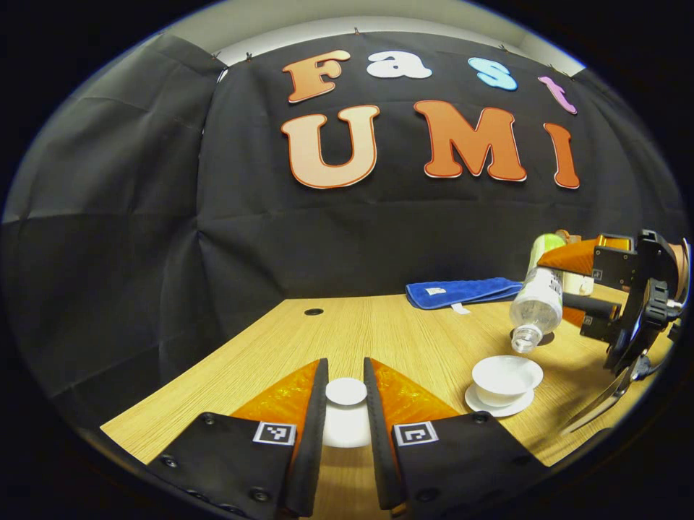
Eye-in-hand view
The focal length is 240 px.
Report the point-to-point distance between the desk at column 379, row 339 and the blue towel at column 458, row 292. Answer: 33.8 centimetres
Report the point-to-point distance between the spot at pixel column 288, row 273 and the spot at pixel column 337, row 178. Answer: 40.1 centimetres
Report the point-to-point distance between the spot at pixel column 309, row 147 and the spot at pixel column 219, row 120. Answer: 39.4 centimetres
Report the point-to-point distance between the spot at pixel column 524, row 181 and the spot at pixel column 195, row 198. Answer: 111.4 centimetres
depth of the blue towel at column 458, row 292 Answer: 64.2 centimetres
